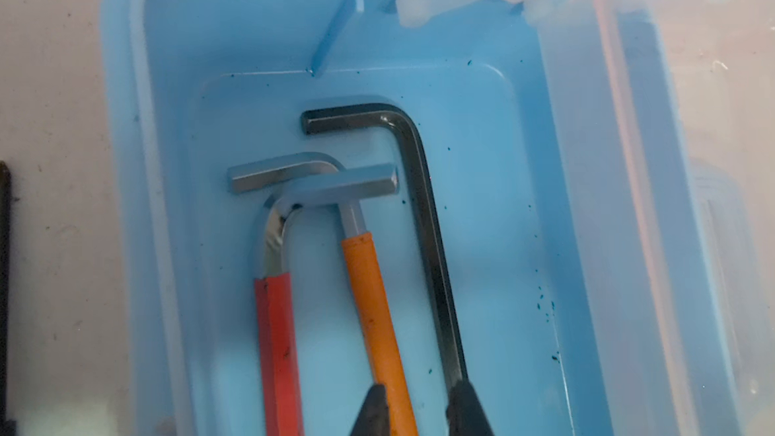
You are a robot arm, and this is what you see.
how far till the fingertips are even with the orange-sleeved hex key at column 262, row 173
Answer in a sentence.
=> The forward distance from the fingertips along the gripper's pointing direction to the orange-sleeved hex key at column 262, row 173 is 2.8 inches.
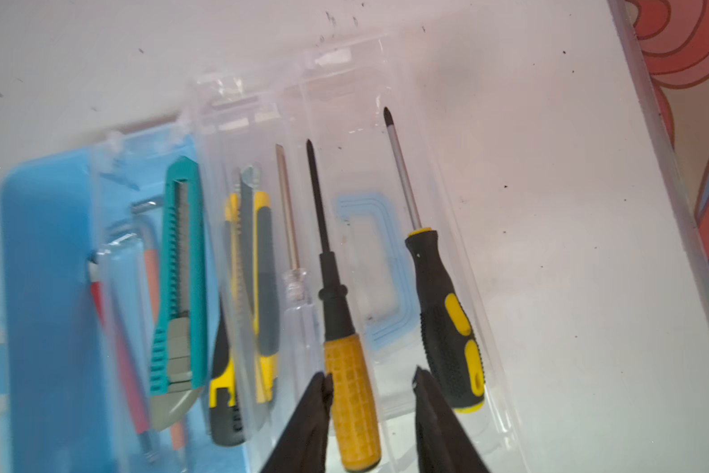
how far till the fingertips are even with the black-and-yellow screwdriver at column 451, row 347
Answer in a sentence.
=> The forward distance from the fingertips along the gripper's pointing direction to the black-and-yellow screwdriver at column 451, row 347 is 1.7 inches.
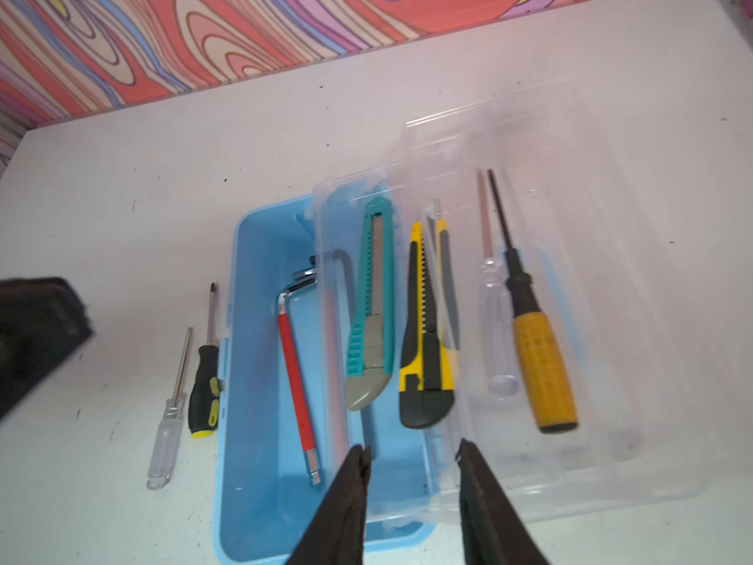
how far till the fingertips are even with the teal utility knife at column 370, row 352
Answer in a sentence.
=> The forward distance from the fingertips along the gripper's pointing direction to the teal utility knife at column 370, row 352 is 4.5 inches.
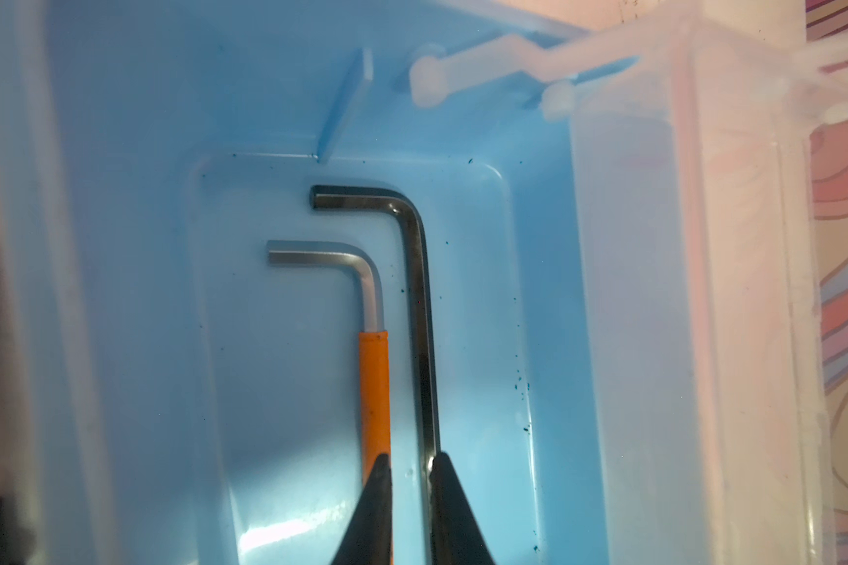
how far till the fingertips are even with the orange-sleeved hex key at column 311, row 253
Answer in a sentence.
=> The forward distance from the fingertips along the gripper's pointing direction to the orange-sleeved hex key at column 311, row 253 is 2.1 inches.
